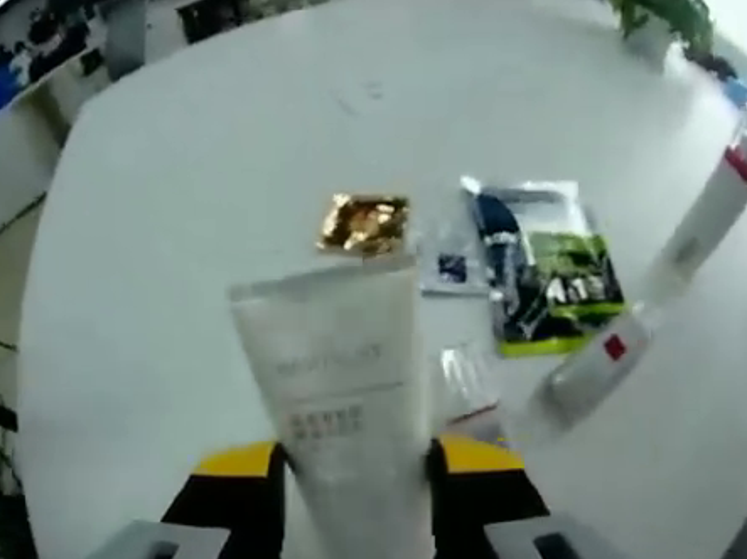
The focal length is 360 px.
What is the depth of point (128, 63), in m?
1.30
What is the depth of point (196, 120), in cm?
43.7
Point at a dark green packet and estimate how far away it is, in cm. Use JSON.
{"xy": [540, 273], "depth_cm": 23.9}
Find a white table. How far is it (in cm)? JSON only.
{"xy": [184, 212], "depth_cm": 32.9}
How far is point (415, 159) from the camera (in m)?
0.33
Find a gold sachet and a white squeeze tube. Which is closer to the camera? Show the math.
Gold sachet: pixel (363, 223), depth ≈ 28.9 cm
White squeeze tube: pixel (333, 364), depth ≈ 10.1 cm
Compare the depths: 10.1 < 28.9
Answer: white squeeze tube
